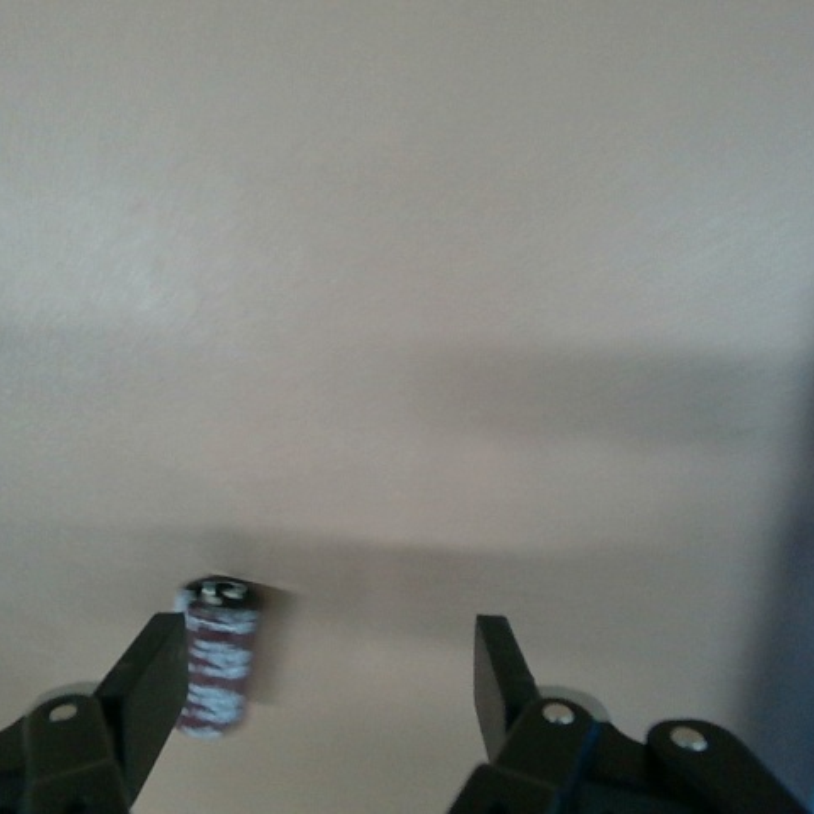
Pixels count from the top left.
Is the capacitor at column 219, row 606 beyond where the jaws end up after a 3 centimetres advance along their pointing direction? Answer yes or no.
Yes.
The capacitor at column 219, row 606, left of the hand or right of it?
Left.
